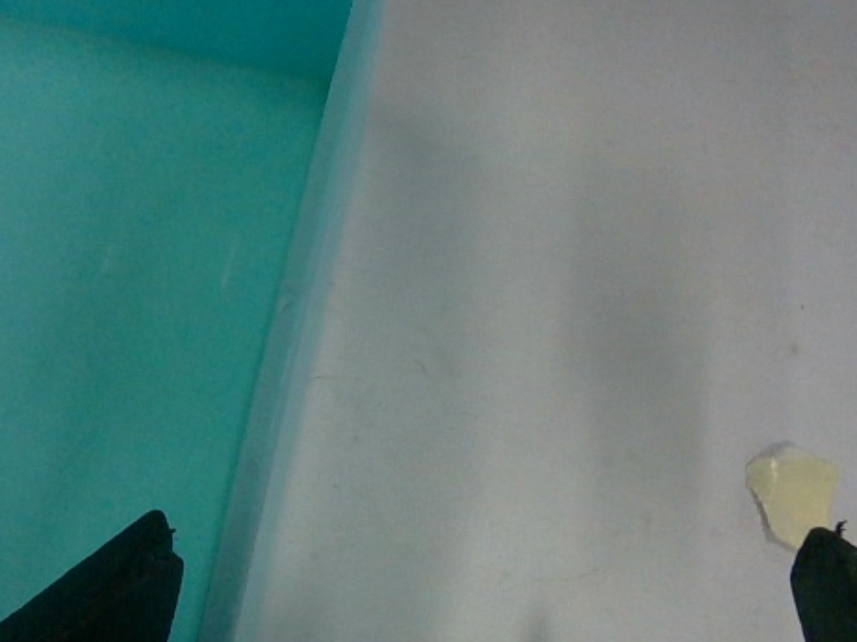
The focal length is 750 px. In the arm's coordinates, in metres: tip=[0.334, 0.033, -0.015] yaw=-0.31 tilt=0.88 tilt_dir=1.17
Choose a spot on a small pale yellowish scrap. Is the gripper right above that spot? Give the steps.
Small pale yellowish scrap: pixel (791, 490)
Going straight down, the gripper lands at: (424, 584)
Offset right in the image ≈ 0.095 m
Offset up in the image ≈ 0.025 m
Image right, in the arm's axes = (cos(yaw), sin(yaw)) = (cos(-0.31), sin(-0.31)) = (0.952, -0.305)
Image up, in the arm's axes = (-sin(yaw), cos(yaw)) = (0.305, 0.952)
Move = offset right × image right + offset up × image up = 0.095 × (0.952, -0.305) + 0.025 × (0.305, 0.952) = (0.098, -0.005) m
New position = tip + move = (0.334, 0.033) + (0.098, -0.005) = (0.432, 0.028) m
Distance to move = √(0.098² + (-0.005)²) = 0.098 m
Lined up (within 0.02 m)? 0.098 ≥ 0.02, so no
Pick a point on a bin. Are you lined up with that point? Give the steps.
Bin: pixel (34, 282)
Going straight down, the gripper lands at: (424, 584)
Offset right in the image ≈ -0.102 m
Offset up in the image ≈ 0.073 m
Image right, in the arm's axes = (cos(yaw), sin(yaw)) = (cos(-0.31), sin(-0.31)) = (0.952, -0.305)
Image up, in the arm's axes = (-sin(yaw), cos(yaw)) = (0.305, 0.952)
Move = offset right × image right + offset up × image up = -0.102 × (0.952, -0.305) + 0.073 × (0.305, 0.952) = (-0.075, 0.101) m
New position = tip + move = (0.334, 0.033) + (-0.075, 0.101) = (0.259, 0.134) m
Distance to move = √((-0.075)² + 0.101²) = 0.126 m
Lined up (within 0.02 m)? 0.126 ≥ 0.02, so no
